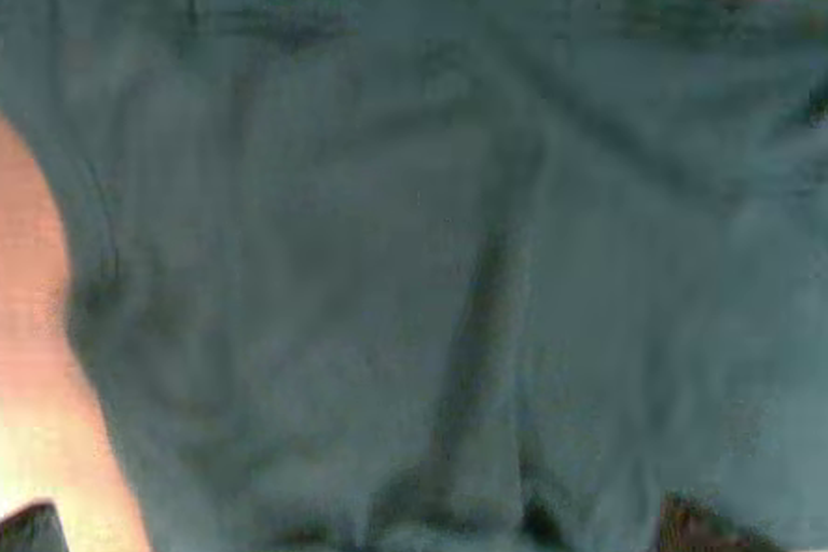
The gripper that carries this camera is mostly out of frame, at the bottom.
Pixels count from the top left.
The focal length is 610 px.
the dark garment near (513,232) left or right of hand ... right
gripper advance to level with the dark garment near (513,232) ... 10 inches
